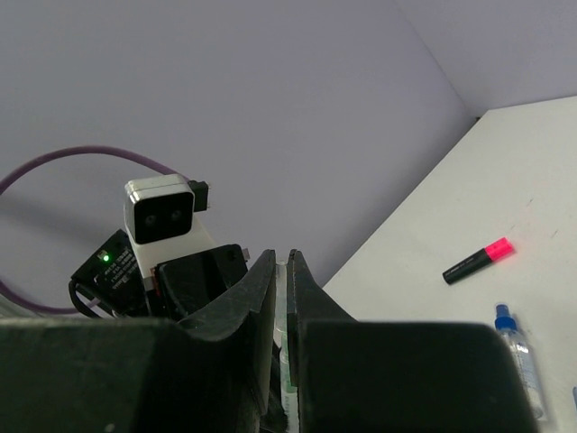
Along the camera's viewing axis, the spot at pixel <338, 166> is 32.1 in out.
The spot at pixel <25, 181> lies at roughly 24.7 in from the camera.
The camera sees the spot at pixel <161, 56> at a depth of 26.7 in.
